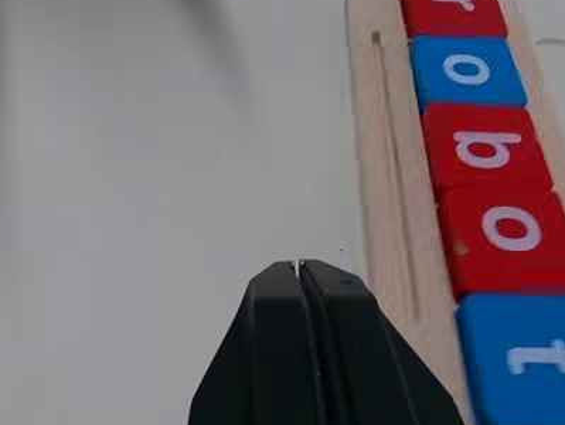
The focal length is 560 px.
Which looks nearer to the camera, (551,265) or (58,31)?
(551,265)

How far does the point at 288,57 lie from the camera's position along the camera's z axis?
7.24 inches

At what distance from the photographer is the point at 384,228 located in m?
0.146

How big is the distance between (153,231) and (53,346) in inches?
1.50

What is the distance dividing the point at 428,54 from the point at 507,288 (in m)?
0.080

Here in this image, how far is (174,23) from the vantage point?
191mm

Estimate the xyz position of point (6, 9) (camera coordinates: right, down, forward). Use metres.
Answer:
(-0.097, -0.072, 0.191)

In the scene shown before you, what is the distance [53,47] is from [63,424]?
12.3 cm

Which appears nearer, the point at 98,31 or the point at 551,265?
the point at 551,265

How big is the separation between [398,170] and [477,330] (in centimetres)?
5.0

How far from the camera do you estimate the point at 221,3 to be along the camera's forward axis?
19.8cm

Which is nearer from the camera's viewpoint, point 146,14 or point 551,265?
point 551,265

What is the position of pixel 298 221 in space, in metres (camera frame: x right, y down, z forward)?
(0.004, 0.003, 0.149)

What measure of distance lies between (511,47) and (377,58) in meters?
0.046

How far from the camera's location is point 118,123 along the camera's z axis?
165 millimetres

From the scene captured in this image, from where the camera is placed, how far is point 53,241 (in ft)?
0.464

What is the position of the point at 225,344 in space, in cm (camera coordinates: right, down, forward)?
(-0.8, 1.8, 7.6)

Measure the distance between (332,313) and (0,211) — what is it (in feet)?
0.360

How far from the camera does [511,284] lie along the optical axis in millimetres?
133

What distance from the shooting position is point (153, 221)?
0.482ft

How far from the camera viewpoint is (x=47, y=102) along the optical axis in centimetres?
16.7
